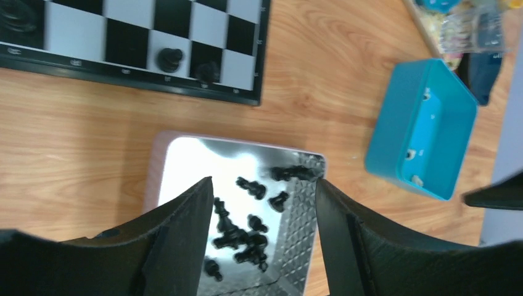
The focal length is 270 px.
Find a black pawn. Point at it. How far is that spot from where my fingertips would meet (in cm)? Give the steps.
Where the fingertips would meet: pixel (263, 181), depth ≈ 14.9 cm
Black pawn: pixel (277, 201), depth ≈ 31.1 cm
Forward = object depth − fingertip depth = 31.1 − 14.9 = 16.2 cm
Right of the fingertips ≈ 1.4 cm
Down from the fingertips ≈ 4.2 cm
Total distance = √(forward² + right² + down²) = √(16.2² + 1.4² + 4.2²) = 16.8 cm
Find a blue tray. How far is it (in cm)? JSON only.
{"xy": [416, 151], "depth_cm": 47.9}
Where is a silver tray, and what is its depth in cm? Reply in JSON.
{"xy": [191, 156], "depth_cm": 25.5}
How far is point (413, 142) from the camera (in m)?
0.47
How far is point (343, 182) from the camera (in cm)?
38.6
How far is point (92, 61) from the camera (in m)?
0.19
